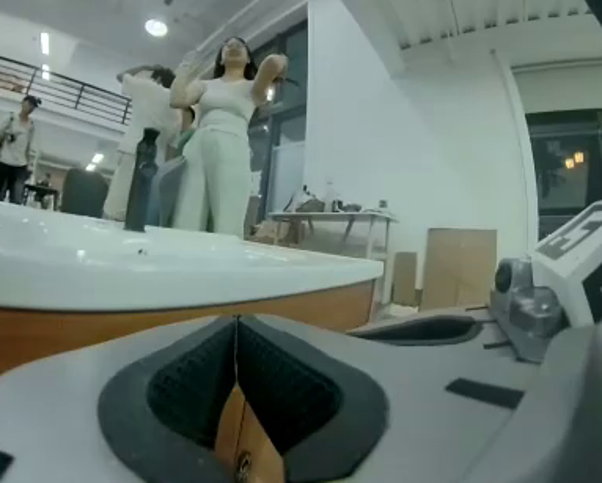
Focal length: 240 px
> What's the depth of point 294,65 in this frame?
Approximately 342 centimeters
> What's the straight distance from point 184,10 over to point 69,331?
Approximately 589 centimeters
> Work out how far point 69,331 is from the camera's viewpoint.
Approximately 8 centimeters
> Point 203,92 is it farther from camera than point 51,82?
Nope
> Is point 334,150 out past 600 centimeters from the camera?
Nope
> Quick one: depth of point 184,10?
Approximately 301 centimeters
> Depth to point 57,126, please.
Approximately 279 centimeters
